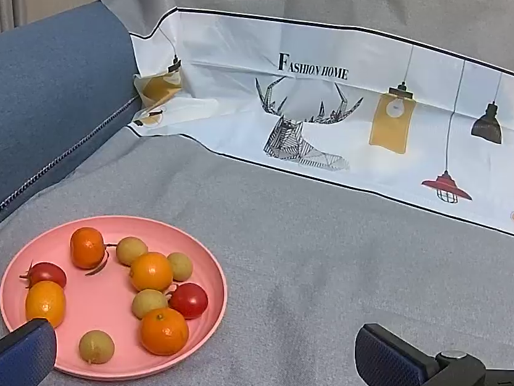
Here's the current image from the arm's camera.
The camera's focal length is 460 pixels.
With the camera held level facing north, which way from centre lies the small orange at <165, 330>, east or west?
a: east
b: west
b
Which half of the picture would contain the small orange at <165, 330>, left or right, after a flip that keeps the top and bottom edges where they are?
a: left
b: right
b
